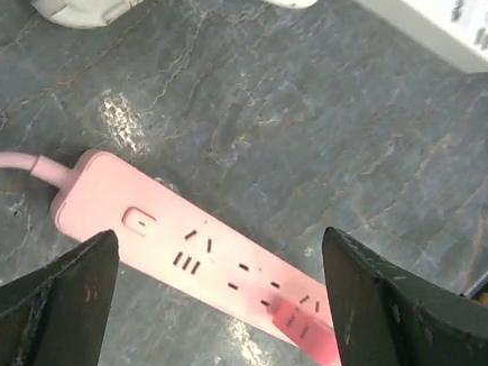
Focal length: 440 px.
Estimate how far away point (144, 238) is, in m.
0.22
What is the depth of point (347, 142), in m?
0.32
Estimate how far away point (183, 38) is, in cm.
24.4
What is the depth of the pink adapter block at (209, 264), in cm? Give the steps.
True size: about 4.2 cm
Endpoints: (193, 296), (228, 228)
Apparent size = sqrt((228 - 193)^2 + (296 - 228)^2) = 76 px
Distance from the camera = focal length * true size / apparent size = 440 * 4.2 / 76 = 24.3 cm
